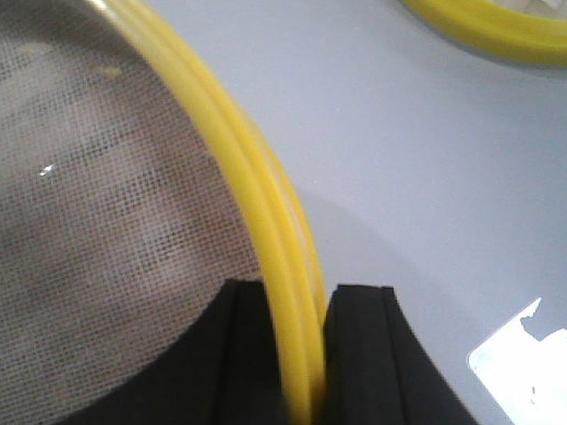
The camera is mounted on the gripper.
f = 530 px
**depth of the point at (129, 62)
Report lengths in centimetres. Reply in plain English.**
Measured from the camera, the point at (129, 62) is 14.5 centimetres away.

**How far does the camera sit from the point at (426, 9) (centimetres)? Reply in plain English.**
Measured from the camera, the point at (426, 9) is 27.0 centimetres away.

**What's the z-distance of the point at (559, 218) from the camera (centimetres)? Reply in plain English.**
The range from the camera to the point at (559, 218) is 25.4 centimetres.

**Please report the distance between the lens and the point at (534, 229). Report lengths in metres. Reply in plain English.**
The range from the camera to the point at (534, 229) is 0.254 metres.

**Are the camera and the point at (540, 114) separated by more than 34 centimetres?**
No

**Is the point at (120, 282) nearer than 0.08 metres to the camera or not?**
No

